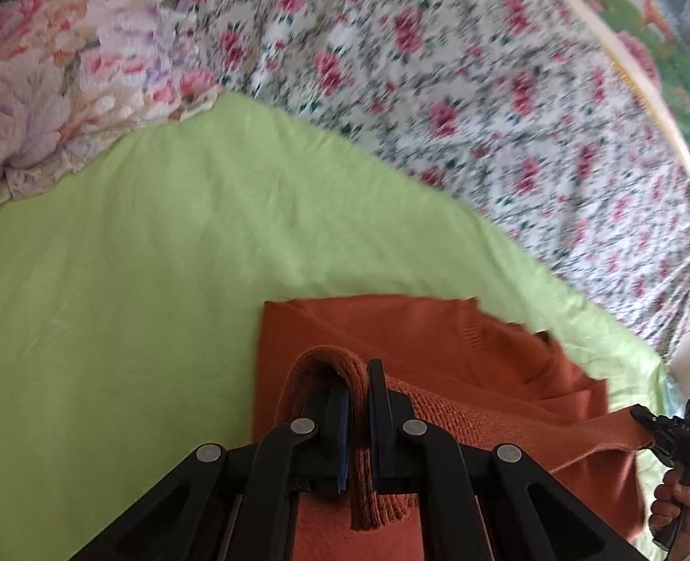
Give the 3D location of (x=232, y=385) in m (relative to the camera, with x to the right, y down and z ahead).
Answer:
(-0.063, 0.058, 0.156)

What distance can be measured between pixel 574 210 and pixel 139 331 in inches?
19.77

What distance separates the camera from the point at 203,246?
0.20m

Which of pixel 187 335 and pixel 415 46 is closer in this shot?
pixel 187 335

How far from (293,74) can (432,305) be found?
0.927ft

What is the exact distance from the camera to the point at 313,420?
0.09 m

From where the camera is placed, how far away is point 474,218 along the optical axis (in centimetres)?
35.3

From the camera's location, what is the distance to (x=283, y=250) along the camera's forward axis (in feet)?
0.74

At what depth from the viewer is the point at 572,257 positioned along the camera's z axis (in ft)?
1.27

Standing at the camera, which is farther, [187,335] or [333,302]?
[333,302]

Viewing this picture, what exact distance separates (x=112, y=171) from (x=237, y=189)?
0.12 metres

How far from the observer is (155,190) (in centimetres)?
20.2

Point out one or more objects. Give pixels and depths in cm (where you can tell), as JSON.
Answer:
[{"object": "orange knit sweater", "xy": [414, 332], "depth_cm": 23.3}, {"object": "pale floral pillow", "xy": [42, 94]}, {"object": "bed", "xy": [117, 278], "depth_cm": 15.6}, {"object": "sheet", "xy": [142, 278], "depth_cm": 16.5}]

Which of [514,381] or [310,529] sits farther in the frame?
[514,381]

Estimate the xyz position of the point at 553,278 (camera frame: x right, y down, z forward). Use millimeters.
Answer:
(316, -5, 387)

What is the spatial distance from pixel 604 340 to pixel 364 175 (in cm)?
50.2

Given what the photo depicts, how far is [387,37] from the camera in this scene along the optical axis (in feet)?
0.78

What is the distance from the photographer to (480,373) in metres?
0.24
